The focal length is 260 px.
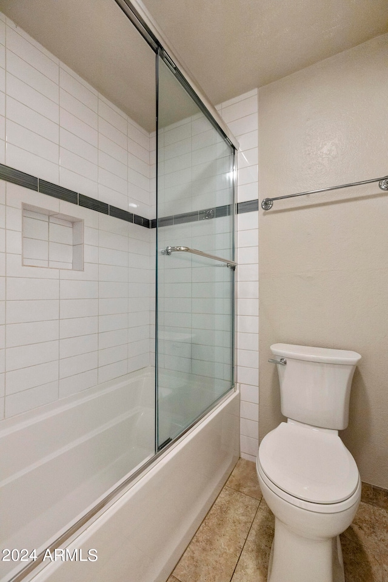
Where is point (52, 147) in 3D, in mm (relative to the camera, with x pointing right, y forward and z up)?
(-826, 1540, 837)

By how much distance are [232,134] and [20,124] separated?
1.25 meters

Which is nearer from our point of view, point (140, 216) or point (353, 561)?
point (353, 561)

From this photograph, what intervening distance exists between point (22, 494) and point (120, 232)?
5.34 feet

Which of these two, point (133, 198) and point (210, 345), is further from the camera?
point (133, 198)

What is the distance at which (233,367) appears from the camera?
1831 millimetres

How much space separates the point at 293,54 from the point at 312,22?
0.19 m

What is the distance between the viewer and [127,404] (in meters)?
1.91

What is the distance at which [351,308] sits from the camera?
149cm

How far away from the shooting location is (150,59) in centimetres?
158

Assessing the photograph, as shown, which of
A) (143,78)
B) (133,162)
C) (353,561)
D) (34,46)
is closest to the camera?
(353,561)

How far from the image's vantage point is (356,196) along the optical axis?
4.84 ft

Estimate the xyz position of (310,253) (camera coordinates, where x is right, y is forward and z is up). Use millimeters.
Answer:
(707, 1599, 230)

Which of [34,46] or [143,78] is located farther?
[143,78]

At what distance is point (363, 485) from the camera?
1.48 m

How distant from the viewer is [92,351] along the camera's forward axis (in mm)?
1789

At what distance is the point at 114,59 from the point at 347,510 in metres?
2.43

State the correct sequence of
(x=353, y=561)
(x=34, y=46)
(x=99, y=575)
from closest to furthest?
(x=99, y=575) → (x=353, y=561) → (x=34, y=46)

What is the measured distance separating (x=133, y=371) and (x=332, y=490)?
1.54m

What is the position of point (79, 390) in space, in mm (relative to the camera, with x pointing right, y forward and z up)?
(-733, 1684, -637)

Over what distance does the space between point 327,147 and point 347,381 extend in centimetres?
133

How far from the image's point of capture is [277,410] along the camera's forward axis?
1.70 metres

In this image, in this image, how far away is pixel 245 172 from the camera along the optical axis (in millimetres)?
1835
